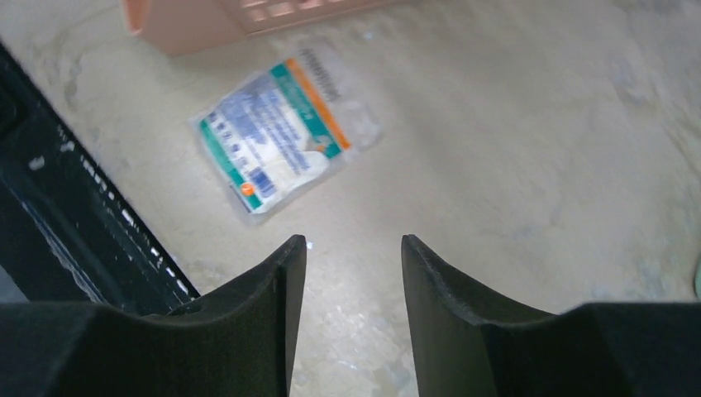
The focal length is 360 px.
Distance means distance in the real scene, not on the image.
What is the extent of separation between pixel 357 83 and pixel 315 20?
5.7 centimetres

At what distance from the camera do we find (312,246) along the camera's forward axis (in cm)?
27.9

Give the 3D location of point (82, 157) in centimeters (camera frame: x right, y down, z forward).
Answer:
(-22.3, -3.8, 28.7)

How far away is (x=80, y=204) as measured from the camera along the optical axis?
0.29 metres

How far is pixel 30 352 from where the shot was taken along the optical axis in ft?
0.10

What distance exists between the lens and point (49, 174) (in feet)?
0.94

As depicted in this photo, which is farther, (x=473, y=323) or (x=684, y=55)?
(x=684, y=55)

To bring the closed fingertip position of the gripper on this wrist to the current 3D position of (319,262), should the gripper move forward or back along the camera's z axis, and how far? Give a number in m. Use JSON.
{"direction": "forward", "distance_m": 0.130}

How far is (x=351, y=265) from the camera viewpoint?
27.8 cm

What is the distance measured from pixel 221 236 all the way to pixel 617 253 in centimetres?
30.2

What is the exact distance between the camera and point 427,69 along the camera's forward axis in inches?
10.46

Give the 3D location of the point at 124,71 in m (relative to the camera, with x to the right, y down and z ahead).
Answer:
(-0.185, -0.106, 0.282)

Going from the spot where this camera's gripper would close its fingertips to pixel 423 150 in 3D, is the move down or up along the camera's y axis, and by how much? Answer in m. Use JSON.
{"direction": "up", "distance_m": 0.055}

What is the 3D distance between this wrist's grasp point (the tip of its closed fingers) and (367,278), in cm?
13.5

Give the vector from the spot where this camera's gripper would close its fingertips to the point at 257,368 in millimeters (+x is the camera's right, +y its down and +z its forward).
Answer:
(-20, 20, -72)

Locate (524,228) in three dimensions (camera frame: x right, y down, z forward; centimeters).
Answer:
(12.5, 1.8, 26.7)

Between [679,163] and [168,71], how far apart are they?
15.35 inches

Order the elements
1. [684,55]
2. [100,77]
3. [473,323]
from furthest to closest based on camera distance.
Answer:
1. [100,77]
2. [684,55]
3. [473,323]

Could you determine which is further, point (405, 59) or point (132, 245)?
point (132, 245)

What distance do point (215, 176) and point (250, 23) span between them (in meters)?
0.12

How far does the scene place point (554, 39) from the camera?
25.8 cm

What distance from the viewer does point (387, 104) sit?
0.27 m

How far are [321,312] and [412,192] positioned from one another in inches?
4.60

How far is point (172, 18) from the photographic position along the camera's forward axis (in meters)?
0.23

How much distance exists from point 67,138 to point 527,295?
15.12 inches

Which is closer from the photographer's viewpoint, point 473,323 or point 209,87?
point 473,323

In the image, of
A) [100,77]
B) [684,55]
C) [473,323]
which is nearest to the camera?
[473,323]
